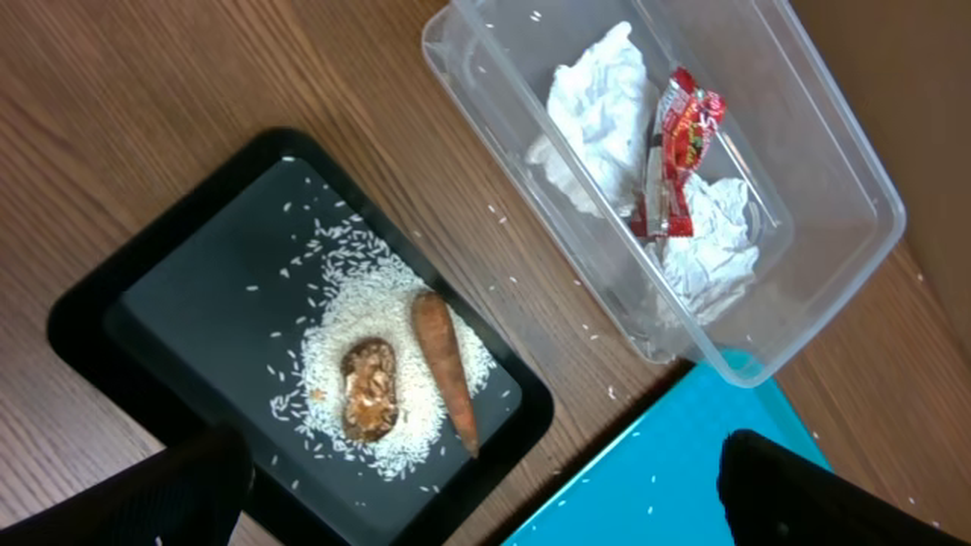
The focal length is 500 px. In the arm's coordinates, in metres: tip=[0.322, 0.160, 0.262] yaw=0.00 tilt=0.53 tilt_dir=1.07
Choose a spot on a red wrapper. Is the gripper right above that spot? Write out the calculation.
Red wrapper: at (689, 116)
Going straight down, the gripper lands at: (382, 323)
Offset right in the image ≈ 0.228 m
Offset up in the image ≈ 0.160 m
Image right, in the arm's axes = (cos(yaw), sin(yaw)) = (cos(0.00), sin(0.00)) = (1.000, 0.000)
Image up, in the arm's axes = (-sin(yaw), cos(yaw)) = (0.000, 1.000)
Move = offset right * image right + offset up * image up = 0.228 * (1.000, 0.000) + 0.160 * (0.000, 1.000) = (0.228, 0.160) m
New position = tip + move = (0.322, 0.160) + (0.228, 0.160) = (0.550, 0.320) m
Distance to move = sqrt(0.228^2 + 0.160^2) = 0.279 m
Lined up (within 0.02 m)? 0.279 >= 0.02, so no
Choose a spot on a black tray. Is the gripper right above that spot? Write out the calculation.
Black tray: at (160, 326)
Going straight down, the gripper lands at: (382, 323)
Offset right in the image ≈ -0.139 m
Offset up in the image ≈ -0.001 m
Image right, in the arm's axes = (cos(yaw), sin(yaw)) = (cos(0.00), sin(0.00)) = (1.000, 0.000)
Image up, in the arm's axes = (-sin(yaw), cos(yaw)) = (0.000, 1.000)
Move = offset right * image right + offset up * image up = -0.139 * (1.000, 0.000) + (-0.001) * (0.000, 1.000) = (-0.139, -0.001) m
New position = tip + move = (0.322, 0.160) + (-0.139, -0.001) = (0.183, 0.159) m
Distance to move = sqrt((-0.139)^2 + (-0.001)^2) = 0.139 m
Lined up (within 0.02 m)? 0.139 >= 0.02, so no
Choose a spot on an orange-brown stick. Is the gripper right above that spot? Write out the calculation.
Orange-brown stick: at (433, 326)
Going straight down, the gripper lands at: (382, 323)
Offset right in the image ≈ 0.032 m
Offset up in the image ≈ 0.000 m
Image right, in the arm's axes = (cos(yaw), sin(yaw)) = (cos(0.00), sin(0.00)) = (1.000, 0.000)
Image up, in the arm's axes = (-sin(yaw), cos(yaw)) = (0.000, 1.000)
Move = offset right * image right + offset up * image up = 0.032 * (1.000, 0.000) + 0.000 * (0.000, 1.000) = (0.032, 0.000) m
New position = tip + move = (0.322, 0.160) + (0.032, 0.000) = (0.354, 0.160) m
Distance to move = sqrt(0.032^2 + 0.000^2) = 0.032 m
Lined up (within 0.02 m)? 0.032 >= 0.02, so no
